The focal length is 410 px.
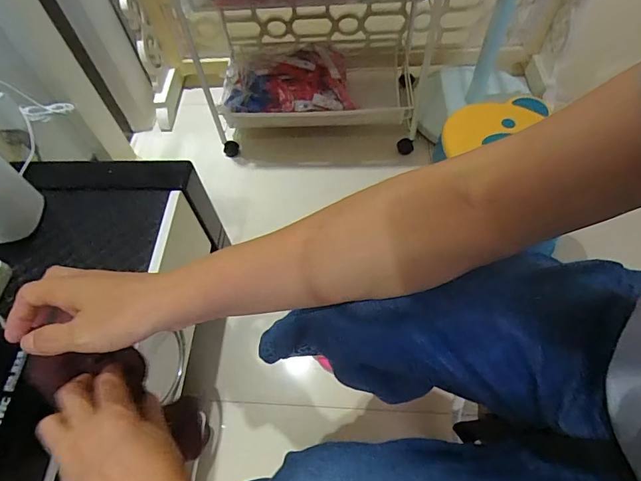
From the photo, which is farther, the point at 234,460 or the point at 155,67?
the point at 155,67

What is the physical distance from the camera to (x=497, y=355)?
34.9 centimetres

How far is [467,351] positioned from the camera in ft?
1.124

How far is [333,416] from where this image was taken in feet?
2.290

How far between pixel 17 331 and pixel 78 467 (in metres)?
0.109

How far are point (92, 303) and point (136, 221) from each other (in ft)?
1.242

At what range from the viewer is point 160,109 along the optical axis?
1034 mm

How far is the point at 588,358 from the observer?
0.369 metres

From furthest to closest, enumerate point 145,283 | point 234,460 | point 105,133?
1. point 105,133
2. point 234,460
3. point 145,283

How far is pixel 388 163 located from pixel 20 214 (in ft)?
2.426

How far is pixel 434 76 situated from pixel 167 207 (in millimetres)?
804

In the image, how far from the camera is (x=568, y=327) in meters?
0.363

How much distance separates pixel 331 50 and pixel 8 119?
2.280ft

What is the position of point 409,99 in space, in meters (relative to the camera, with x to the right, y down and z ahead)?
(0.249, -0.393, 1.155)

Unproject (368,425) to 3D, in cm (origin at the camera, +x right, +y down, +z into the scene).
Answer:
(8.3, 31.7, 68.7)

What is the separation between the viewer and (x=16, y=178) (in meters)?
0.575

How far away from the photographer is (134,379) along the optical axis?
34.7 cm

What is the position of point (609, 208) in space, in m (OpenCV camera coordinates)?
(0.187, -0.020, 0.267)

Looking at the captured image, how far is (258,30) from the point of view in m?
0.989

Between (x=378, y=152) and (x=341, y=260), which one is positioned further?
(x=378, y=152)

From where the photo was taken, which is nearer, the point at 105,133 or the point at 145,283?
the point at 145,283

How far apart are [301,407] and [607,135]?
61.6 cm

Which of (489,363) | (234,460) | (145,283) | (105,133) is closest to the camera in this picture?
(145,283)
